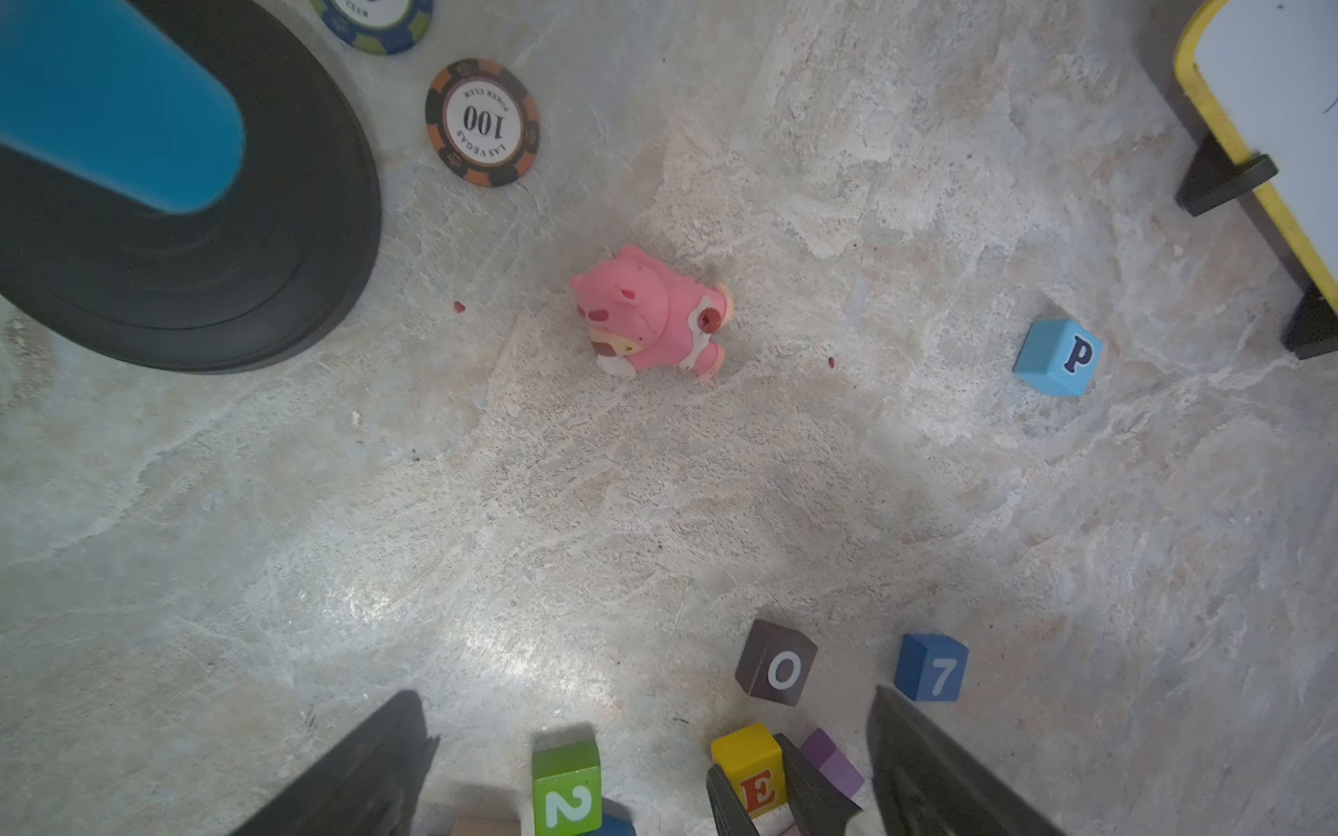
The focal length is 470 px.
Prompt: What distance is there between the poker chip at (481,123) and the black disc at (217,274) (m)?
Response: 0.096 metres.

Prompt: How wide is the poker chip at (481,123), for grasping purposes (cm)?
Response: 3.9 centimetres.

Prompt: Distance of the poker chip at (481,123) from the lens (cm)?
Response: 16.8 centimetres.

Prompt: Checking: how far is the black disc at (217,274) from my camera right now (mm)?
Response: 143 millimetres.

